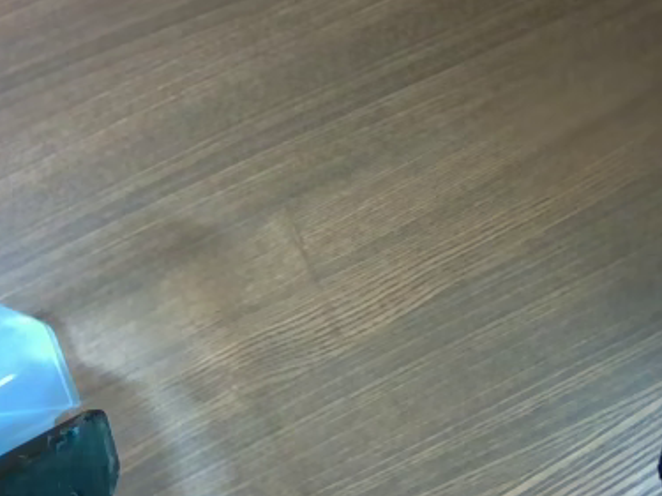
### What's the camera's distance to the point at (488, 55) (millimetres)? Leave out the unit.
399

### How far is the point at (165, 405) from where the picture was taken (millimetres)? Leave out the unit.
372

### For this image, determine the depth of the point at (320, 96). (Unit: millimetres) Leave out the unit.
411

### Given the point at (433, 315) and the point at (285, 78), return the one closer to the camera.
point at (433, 315)

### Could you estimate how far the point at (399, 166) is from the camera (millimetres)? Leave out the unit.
388

